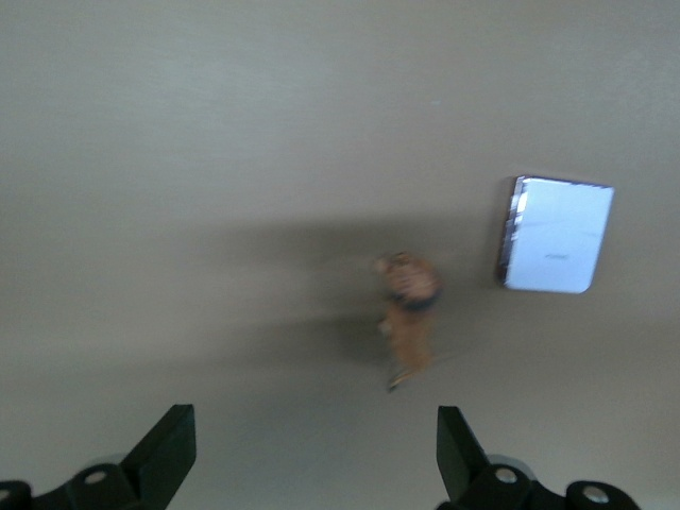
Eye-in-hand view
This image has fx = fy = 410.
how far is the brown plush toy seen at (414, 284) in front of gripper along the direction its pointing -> 15.8cm along the approach axis.
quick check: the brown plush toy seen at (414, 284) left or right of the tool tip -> I'm going with right.
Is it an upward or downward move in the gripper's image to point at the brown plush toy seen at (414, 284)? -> Head up to aim at the brown plush toy seen at (414, 284).
